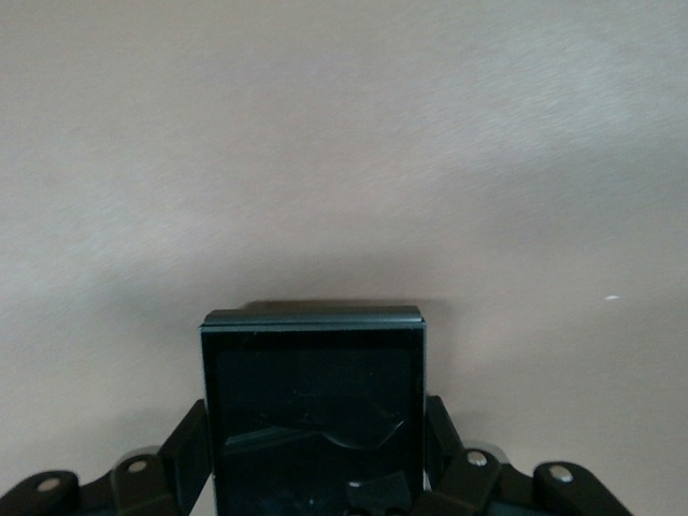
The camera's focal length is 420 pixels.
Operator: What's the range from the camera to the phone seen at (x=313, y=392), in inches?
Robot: 5.1 in or so.
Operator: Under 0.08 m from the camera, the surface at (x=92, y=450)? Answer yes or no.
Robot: No
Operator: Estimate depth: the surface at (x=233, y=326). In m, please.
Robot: Somewhere near 0.126 m.
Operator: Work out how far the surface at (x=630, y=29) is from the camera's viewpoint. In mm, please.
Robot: Around 132 mm.
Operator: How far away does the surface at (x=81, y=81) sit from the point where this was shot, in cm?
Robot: 14.7 cm, roughly.
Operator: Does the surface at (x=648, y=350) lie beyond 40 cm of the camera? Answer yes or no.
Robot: No
